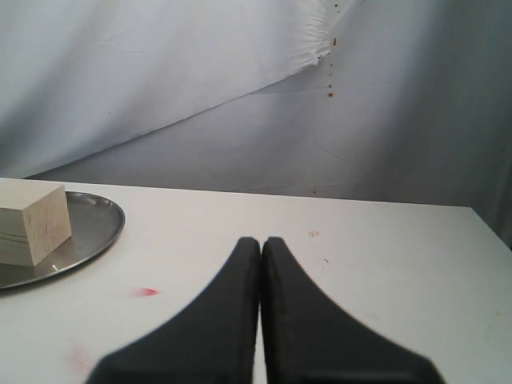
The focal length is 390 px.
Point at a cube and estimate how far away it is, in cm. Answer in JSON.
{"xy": [34, 215], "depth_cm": 47.8}
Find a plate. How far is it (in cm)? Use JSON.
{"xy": [97, 218], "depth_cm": 60.4}
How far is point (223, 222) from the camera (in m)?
0.61
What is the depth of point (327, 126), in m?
0.91
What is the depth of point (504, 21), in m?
0.79
